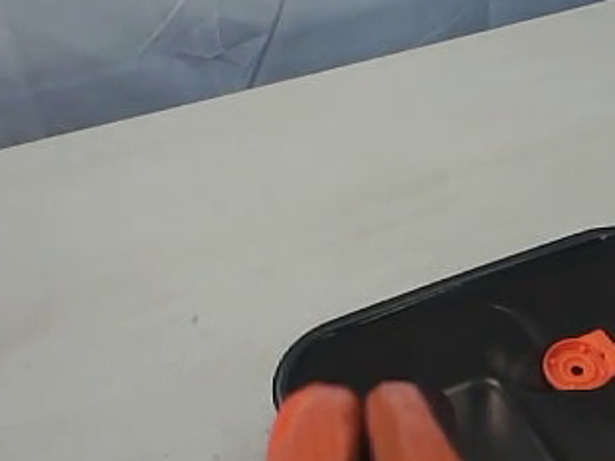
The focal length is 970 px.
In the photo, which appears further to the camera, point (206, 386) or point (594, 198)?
point (594, 198)

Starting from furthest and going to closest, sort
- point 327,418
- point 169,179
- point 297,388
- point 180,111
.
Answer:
point 180,111
point 169,179
point 297,388
point 327,418

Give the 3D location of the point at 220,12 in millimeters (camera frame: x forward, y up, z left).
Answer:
(813, 182, 73)

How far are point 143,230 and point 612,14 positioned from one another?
0.448 meters

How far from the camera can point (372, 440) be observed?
0.331 feet

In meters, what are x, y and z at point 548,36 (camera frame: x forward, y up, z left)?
(0.807, 0.163, -0.203)

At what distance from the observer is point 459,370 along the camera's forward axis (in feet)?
1.656

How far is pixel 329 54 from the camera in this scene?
2.850 feet

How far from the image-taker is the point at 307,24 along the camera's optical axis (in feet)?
2.768

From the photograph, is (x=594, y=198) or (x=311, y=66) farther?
(x=311, y=66)

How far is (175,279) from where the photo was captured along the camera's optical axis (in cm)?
61.4

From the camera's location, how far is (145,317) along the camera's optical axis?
59.0cm

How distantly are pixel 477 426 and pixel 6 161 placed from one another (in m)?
0.421

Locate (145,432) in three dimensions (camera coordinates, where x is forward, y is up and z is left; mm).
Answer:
(522, -106, 85)

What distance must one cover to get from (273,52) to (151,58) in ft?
0.349

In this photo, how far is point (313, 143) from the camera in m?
0.714

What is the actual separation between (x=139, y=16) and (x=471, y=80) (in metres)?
0.273

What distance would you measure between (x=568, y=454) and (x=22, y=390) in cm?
29.8

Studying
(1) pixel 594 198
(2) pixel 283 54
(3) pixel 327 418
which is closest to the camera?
(3) pixel 327 418

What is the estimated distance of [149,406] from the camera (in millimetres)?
535

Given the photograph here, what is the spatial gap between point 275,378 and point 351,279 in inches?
5.98

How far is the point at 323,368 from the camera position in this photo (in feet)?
1.535

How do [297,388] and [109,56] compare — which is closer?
[297,388]
